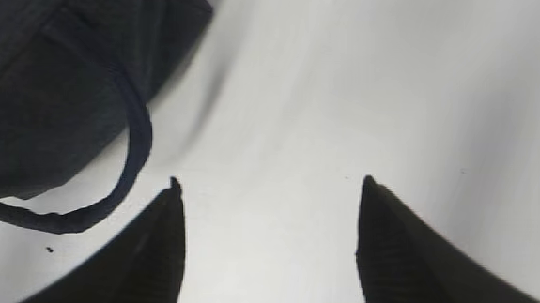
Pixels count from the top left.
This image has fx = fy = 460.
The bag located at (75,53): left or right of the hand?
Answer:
left
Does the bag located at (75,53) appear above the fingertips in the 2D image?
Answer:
yes
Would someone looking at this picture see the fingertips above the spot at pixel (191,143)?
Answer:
no
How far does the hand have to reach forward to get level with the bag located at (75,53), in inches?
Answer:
5.3
